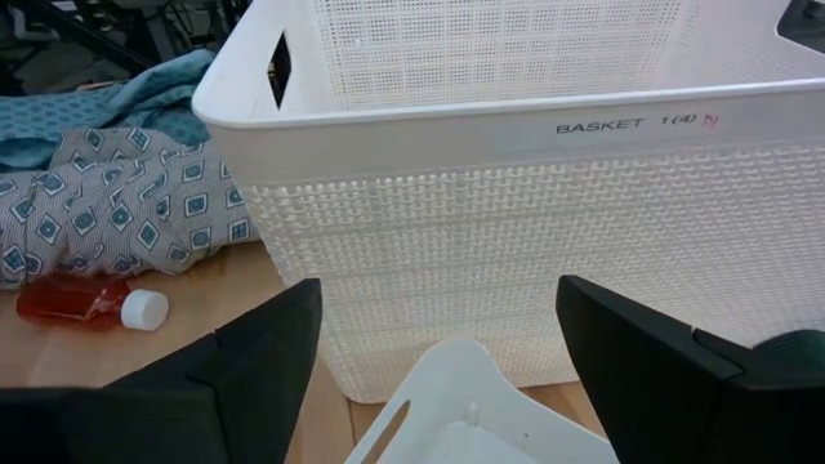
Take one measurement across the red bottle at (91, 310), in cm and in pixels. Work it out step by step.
True size: about 4.3 cm
Edges: (90, 329), (94, 277)
Size in pixels = sqrt((94 - 90)^2 + (329 - 277)^2) = 52 px
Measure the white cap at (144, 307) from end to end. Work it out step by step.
True size: about 3.0 cm
Edges: (141, 329), (147, 290)
Size in pixels = sqrt((147 - 141)^2 + (329 - 290)^2) = 39 px
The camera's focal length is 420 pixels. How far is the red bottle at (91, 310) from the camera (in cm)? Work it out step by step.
Distance from the camera = focal length * true size / size in pixels = 420 * 4.3 / 52 = 34.7 cm
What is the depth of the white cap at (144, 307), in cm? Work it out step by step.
Distance from the camera = focal length * true size / size in pixels = 420 * 3.0 / 39 = 32.3 cm
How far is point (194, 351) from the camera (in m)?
0.068
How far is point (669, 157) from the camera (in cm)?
14.4
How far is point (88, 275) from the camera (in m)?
0.348
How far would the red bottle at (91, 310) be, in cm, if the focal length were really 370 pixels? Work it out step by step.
Distance from the camera = focal length * true size / size in pixels = 370 * 4.3 / 52 = 30.6 cm
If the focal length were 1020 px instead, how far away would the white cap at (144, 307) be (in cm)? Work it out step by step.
Distance from the camera = focal length * true size / size in pixels = 1020 * 3.0 / 39 = 78.5 cm
